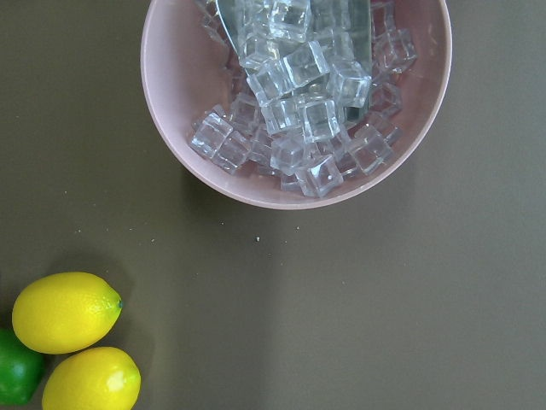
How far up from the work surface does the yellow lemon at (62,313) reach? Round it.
6 centimetres.

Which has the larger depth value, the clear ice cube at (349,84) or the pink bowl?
The pink bowl.

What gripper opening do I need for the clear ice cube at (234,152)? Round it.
2 centimetres.

